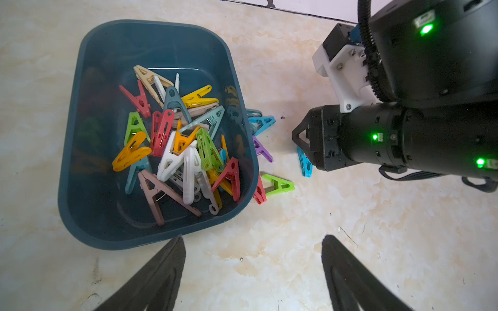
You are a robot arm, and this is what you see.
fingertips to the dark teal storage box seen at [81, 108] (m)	0.192
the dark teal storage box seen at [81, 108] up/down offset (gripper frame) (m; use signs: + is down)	-0.048
